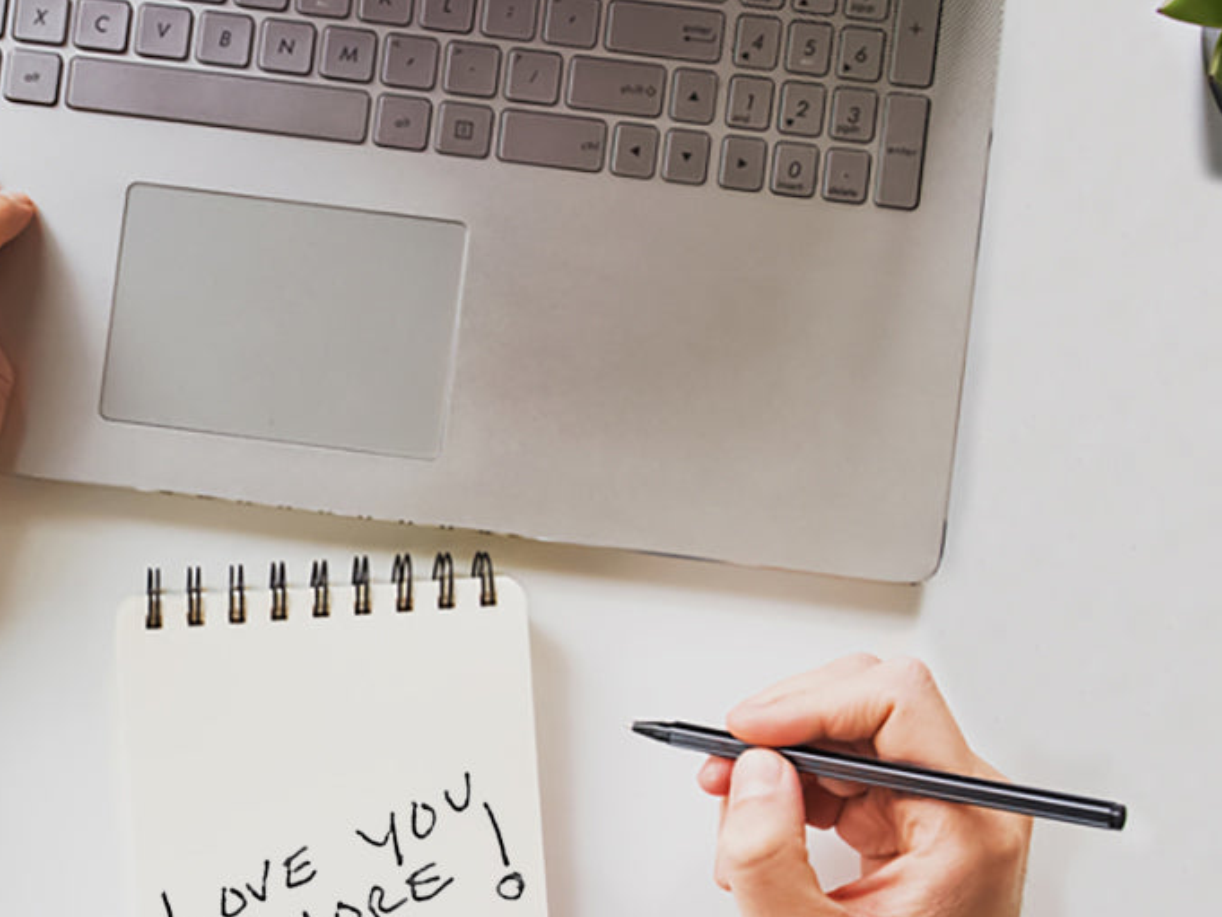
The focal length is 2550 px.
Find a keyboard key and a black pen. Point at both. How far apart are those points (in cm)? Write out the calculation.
Keyboard key: pixel (219, 97), depth: about 77.4 cm
Black pen: pixel (901, 777), depth: about 72.7 cm
Difference in the image plane: about 28.3 cm
Depth difference = 77.4 - 72.7 = 4.7 cm
Distance = sqrt(difference in the image plane^2 + depth difference^2) = sqrt(28.3^2 + 4.7^2) = 28.7 cm
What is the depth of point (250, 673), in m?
0.783
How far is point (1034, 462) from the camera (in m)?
0.794
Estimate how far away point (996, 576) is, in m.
0.793
